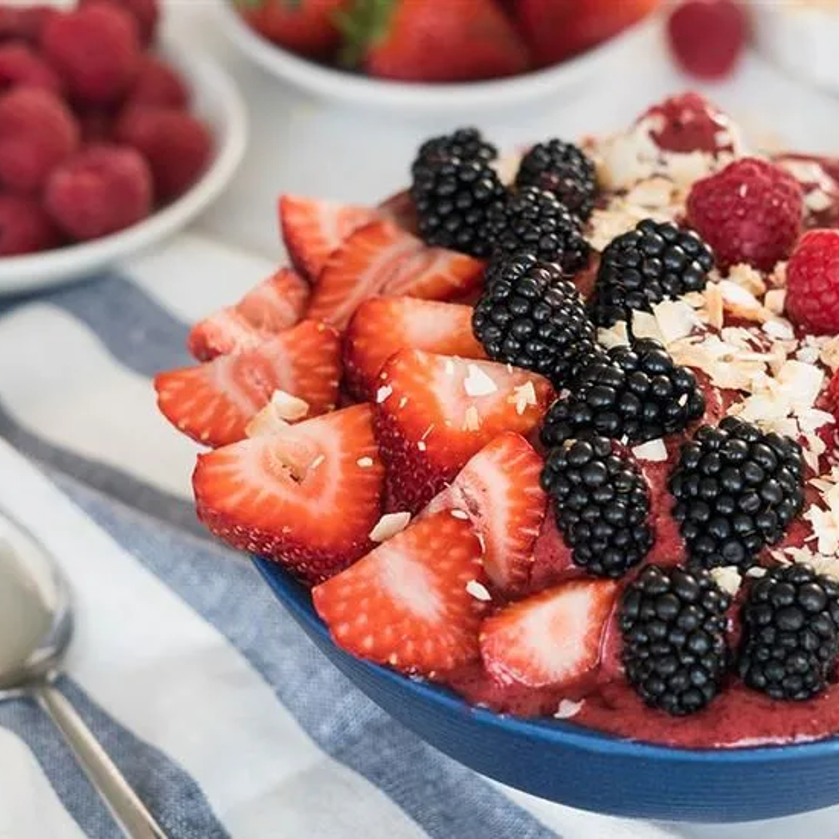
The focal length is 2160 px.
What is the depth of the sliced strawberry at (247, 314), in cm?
42.3
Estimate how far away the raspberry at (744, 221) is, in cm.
41.4
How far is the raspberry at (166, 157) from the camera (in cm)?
56.6
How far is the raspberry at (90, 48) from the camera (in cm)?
57.1
